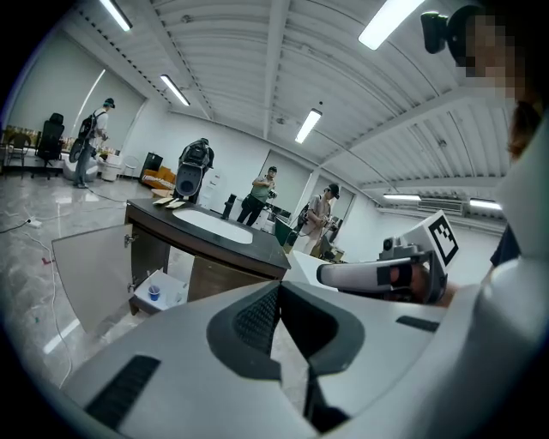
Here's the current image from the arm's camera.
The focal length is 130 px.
Question: What's the range from the camera to the spot at pixel (x=386, y=155) in m? Just the number.
Answer: 2.11

Question: Is the spot at pixel (x=158, y=226) more in the foreground than the spot at pixel (x=238, y=224)?
Answer: Yes

Question: What distance is the spot at pixel (x=281, y=123) from the camera at in m? Just the number.
Answer: 2.21

Question: Where along the depth axis is the spot at pixel (x=214, y=183), counting from the camera in m? Just the number.
Answer: 3.39

Question: Determine whether the spot at pixel (x=350, y=216) is positioned farther from the camera than the spot at pixel (x=238, y=254).
Answer: Yes

Question: Measure the spot at pixel (x=386, y=155) to the spot at pixel (x=214, y=183), straight line. Give it in m. Just the number.
Answer: 4.30

